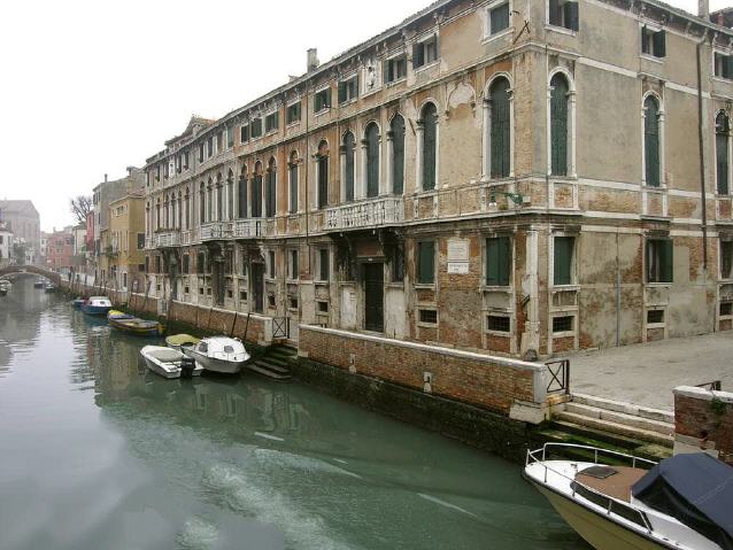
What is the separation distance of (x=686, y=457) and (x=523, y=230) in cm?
735

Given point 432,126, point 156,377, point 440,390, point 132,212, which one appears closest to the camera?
point 440,390

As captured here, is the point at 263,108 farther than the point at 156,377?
Yes

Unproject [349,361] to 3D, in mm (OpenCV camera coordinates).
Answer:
(-438, 2262, 15409)

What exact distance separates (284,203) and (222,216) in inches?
253

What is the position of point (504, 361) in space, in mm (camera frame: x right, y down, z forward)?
(2534, 1577, 10744)

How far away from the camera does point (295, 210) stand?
72.6 feet

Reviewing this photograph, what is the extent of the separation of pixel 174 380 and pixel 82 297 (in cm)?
3913

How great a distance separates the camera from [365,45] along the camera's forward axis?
17946mm

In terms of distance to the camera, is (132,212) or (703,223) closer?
(703,223)

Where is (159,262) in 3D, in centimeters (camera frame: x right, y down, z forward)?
(-1279, -78, 3619)

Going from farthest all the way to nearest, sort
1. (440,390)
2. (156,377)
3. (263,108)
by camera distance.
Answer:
1. (263,108)
2. (156,377)
3. (440,390)

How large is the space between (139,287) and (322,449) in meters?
33.1

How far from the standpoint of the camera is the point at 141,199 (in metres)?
43.0

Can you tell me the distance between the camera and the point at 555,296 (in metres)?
13.4

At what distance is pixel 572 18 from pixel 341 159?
8.39m

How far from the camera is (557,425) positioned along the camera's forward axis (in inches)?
388

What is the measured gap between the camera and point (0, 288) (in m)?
61.4

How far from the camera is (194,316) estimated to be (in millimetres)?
26689

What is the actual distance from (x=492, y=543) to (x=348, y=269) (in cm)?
1211

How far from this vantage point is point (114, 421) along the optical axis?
14261mm

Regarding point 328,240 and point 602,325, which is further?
point 328,240

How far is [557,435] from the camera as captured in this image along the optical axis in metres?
9.56
